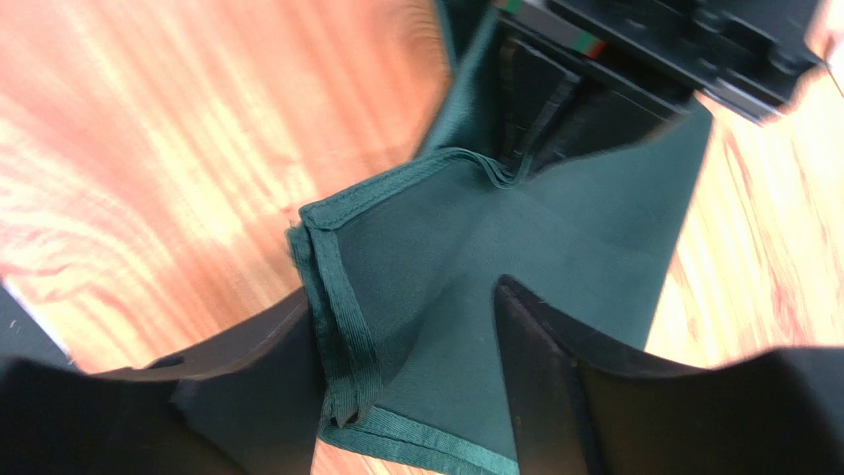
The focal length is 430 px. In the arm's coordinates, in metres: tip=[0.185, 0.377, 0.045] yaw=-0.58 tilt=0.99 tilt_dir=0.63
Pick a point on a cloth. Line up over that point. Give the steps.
Cloth: pixel (405, 246)
Where the gripper would land: (387, 280)
Error right in the image ≈ 0.008 m
Error up in the image ≈ 0.014 m
Image right, in the arm's axes = (cos(yaw), sin(yaw)) = (cos(-0.58), sin(-0.58)) = (0.836, -0.548)
Image up, in the arm's axes = (-sin(yaw), cos(yaw)) = (0.548, 0.836)
Move = error right × image right + error up × image up = 0.008 × (0.836, -0.548) + 0.014 × (0.548, 0.836) = (0.014, 0.007) m
New position = tip + move = (0.185, 0.377) + (0.014, 0.007) = (0.199, 0.384) m
Length of the move = √(0.014² + 0.007²) = 0.016 m
Lined up already (within 0.02 m)? 0.016 < 0.02, so yes
